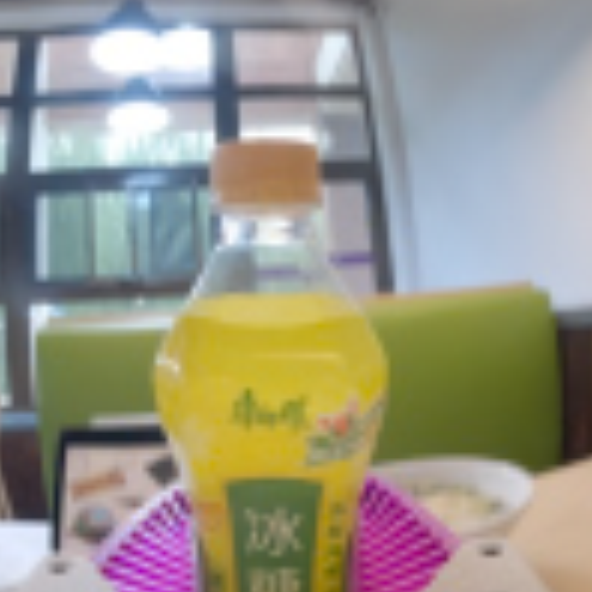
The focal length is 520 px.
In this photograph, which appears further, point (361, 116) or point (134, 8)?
point (361, 116)

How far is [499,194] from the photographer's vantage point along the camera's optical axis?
81.71 inches

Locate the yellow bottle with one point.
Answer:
(278, 439)

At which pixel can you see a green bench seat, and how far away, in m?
[499, 367], 1.305 m

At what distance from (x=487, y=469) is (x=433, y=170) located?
2497mm

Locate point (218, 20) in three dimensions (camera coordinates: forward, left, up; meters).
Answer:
(3.105, 0.505, 1.822)

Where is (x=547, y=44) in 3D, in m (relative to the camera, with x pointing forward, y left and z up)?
(1.522, -0.894, 0.862)

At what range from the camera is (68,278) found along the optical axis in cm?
286.3

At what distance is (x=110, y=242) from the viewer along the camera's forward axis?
2.947 metres

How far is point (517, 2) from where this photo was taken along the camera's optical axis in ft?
5.345

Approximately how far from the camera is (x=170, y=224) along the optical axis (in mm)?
3056

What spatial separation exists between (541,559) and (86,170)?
3.081 metres

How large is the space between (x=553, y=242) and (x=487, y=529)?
162.4 cm

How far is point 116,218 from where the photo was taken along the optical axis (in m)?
2.965

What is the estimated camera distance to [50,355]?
3.755ft

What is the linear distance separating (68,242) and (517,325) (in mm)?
2514

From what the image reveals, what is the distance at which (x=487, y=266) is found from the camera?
2.253 m

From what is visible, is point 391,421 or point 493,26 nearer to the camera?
point 391,421
